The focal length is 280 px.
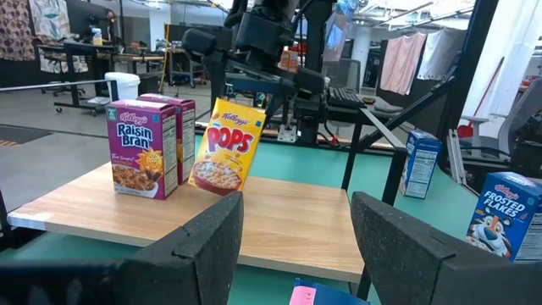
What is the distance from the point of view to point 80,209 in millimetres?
331

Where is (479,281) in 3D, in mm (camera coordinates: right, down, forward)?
(37, 22, 48)

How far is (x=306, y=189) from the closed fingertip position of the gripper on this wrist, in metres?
0.327

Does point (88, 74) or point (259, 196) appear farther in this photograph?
point (88, 74)

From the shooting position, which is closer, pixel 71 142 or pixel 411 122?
pixel 411 122

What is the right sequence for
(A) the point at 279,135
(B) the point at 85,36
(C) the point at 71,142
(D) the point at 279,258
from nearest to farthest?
(D) the point at 279,258, (A) the point at 279,135, (C) the point at 71,142, (B) the point at 85,36

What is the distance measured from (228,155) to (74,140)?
2.744 m

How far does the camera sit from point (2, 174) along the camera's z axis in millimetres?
1834

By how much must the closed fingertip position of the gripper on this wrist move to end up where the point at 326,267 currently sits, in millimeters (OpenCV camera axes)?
(41, 89, 156)

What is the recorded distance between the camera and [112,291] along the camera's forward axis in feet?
0.116

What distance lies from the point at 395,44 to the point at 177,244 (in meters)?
3.846

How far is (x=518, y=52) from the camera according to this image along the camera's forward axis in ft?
9.667

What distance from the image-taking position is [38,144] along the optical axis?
2.299m

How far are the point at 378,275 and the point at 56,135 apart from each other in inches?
124.78

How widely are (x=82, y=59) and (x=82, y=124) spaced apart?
2.836ft

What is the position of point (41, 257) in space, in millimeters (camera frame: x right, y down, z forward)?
(-268, 117, 313)

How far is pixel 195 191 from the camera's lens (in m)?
0.397

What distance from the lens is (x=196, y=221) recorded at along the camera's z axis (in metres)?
0.078

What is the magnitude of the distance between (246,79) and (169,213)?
0.192m

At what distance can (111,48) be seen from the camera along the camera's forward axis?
3.031 m

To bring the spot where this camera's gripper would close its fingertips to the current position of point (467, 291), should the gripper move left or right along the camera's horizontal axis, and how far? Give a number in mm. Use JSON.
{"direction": "right", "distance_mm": 26}

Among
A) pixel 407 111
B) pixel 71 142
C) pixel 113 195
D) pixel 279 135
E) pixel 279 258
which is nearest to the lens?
pixel 279 258

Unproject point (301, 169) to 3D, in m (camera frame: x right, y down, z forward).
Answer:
(0.064, 0.032, 0.615)

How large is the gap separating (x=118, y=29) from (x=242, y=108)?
393.9 centimetres

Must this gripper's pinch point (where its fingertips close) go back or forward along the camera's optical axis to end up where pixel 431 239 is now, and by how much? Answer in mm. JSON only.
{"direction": "back", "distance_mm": 43}

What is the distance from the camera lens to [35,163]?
6.599ft

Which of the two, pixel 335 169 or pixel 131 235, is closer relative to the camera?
pixel 131 235
